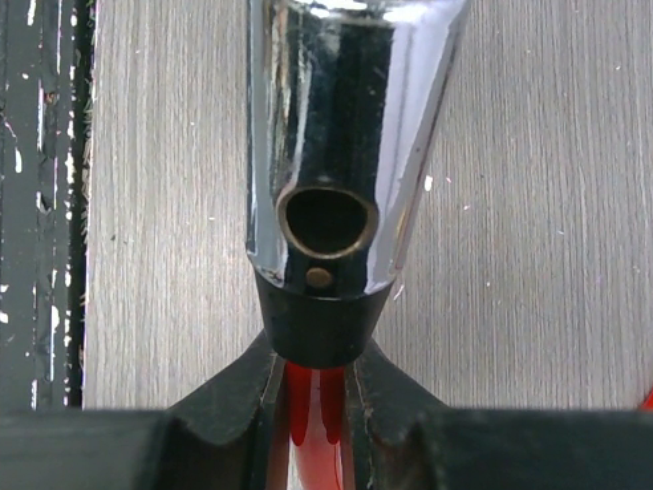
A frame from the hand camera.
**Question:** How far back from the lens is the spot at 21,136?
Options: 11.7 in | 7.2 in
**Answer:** 11.7 in

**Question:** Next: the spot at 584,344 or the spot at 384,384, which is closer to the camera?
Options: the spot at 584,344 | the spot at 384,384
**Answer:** the spot at 384,384

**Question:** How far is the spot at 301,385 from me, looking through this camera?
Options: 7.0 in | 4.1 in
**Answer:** 4.1 in

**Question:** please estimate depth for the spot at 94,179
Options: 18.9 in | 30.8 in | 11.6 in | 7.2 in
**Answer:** 11.6 in

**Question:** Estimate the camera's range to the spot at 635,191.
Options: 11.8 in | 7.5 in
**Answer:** 11.8 in

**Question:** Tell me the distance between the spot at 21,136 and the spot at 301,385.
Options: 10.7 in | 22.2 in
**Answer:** 10.7 in

